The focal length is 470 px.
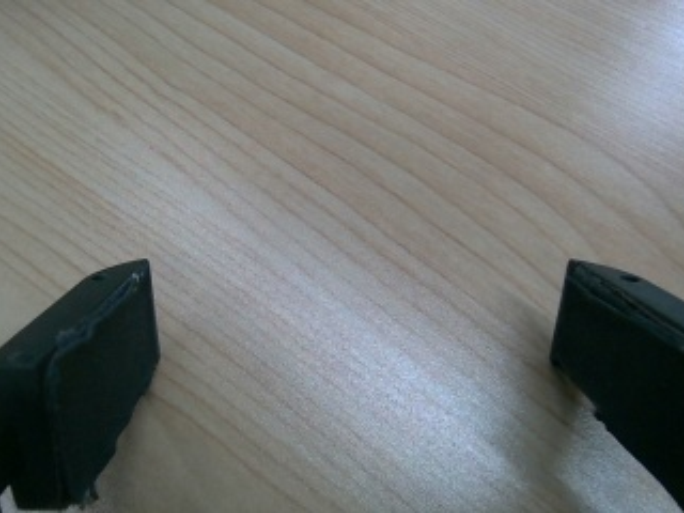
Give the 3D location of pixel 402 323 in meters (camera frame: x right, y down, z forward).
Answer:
(0.013, 0.015, 0.105)

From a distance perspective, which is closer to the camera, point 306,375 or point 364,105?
point 306,375

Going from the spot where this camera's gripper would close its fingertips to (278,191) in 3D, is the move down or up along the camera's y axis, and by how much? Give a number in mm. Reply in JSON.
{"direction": "up", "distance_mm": 23}

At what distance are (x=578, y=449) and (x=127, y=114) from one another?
140mm

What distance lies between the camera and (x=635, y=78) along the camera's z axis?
0.146 m

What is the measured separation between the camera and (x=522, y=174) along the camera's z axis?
12.6cm

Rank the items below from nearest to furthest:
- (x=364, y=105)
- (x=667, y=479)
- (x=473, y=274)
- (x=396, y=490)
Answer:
(x=667, y=479) → (x=396, y=490) → (x=473, y=274) → (x=364, y=105)

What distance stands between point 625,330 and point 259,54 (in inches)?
4.91

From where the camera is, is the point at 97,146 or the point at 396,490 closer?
the point at 396,490

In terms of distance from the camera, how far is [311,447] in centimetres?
9.2

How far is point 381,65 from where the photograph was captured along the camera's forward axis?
0.144 metres

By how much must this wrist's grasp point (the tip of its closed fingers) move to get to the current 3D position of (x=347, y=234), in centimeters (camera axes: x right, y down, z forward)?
(-0.1, -1.2, 0.3)

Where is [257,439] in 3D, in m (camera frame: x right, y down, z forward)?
(-0.017, 0.037, 0.092)

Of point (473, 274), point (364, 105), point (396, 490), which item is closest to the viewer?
point (396, 490)

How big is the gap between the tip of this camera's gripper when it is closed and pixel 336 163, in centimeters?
3.4

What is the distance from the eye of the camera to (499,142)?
0.131 meters

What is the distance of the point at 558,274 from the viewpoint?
4.44 inches

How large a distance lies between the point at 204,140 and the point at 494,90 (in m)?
0.086

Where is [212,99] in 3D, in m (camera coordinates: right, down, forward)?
(-0.038, -0.046, 0.135)

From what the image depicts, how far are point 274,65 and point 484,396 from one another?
111 millimetres

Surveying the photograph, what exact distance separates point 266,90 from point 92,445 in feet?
0.350

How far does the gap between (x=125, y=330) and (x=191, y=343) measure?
29 mm

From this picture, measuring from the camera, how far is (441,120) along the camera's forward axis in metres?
0.134

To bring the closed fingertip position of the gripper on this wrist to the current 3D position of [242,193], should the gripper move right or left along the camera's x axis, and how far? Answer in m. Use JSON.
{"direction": "left", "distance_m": 0.028}

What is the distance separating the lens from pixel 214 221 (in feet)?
0.378

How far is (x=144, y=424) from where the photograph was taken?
92 mm
